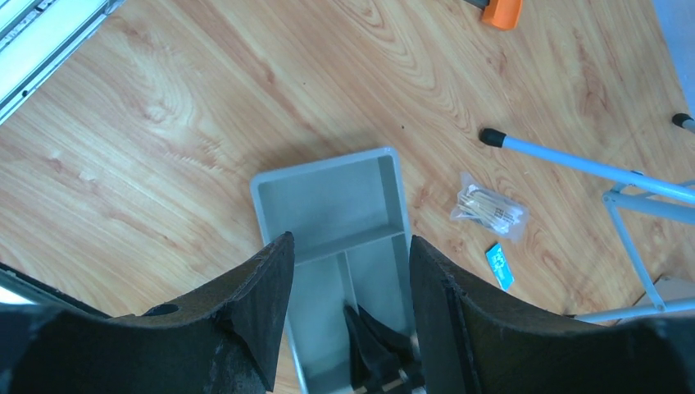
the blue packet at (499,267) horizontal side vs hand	Right
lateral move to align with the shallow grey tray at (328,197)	Left 2.5 cm
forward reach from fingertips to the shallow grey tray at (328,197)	14.8 cm
